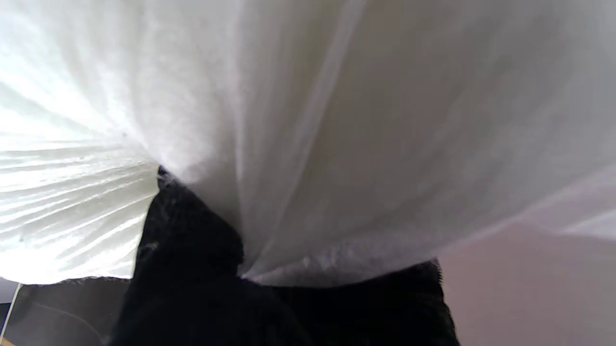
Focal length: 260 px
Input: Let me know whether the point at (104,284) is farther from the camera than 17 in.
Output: yep
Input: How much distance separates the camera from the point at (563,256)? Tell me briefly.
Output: Estimated at 12.3 in.
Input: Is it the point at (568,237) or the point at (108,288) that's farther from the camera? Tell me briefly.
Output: The point at (108,288).
